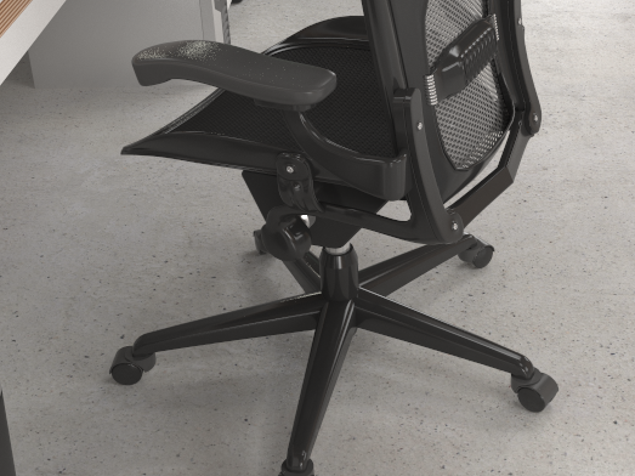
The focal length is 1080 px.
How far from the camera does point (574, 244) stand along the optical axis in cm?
228

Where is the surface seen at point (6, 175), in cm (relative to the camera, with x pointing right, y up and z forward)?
(-75, 16, 270)

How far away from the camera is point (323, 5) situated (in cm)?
366

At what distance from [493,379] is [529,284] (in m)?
0.31

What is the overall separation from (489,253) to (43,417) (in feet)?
2.98

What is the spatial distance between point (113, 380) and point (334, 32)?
0.74 meters

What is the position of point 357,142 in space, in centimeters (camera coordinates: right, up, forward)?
(6, 15, 171)

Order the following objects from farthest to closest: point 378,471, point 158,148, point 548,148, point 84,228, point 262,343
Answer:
1. point 548,148
2. point 84,228
3. point 262,343
4. point 378,471
5. point 158,148

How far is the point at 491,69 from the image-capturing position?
173 cm

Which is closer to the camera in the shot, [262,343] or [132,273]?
[262,343]

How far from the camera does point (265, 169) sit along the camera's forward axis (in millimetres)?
1563

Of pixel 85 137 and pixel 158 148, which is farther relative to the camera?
pixel 85 137

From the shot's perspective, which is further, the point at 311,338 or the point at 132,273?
the point at 132,273

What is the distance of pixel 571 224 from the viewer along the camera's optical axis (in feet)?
7.71

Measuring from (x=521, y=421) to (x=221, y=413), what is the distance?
20.2 inches

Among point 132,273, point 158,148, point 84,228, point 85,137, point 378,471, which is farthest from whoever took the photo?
point 85,137

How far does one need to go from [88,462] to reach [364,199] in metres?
0.62

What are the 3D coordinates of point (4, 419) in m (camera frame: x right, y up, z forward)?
(-0.38, -0.22, 1.39)

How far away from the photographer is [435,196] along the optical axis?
1493 mm

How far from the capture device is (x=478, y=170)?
162 centimetres

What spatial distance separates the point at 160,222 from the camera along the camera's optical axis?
8.09 ft

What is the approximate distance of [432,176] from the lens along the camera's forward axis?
1489 mm

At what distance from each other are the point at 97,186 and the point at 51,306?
1.61 ft
